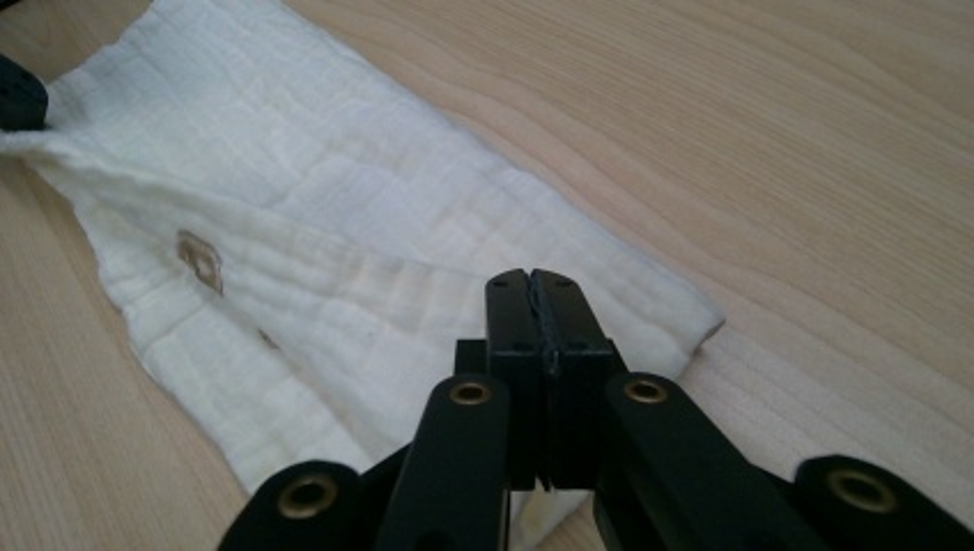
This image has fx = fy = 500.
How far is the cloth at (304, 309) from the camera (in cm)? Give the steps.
Real size ≈ 13.5 cm
Edges: (215, 439), (440, 114)
Size in the image = √((440 − 215)² + (439 − 114)²) = 395 px
Distance = focal length × real size ÷ size in the image = 500 × 13.5 ÷ 395 = 17.1 cm
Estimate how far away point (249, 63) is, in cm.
22.3
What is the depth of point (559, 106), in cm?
19.8
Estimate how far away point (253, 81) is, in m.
0.218
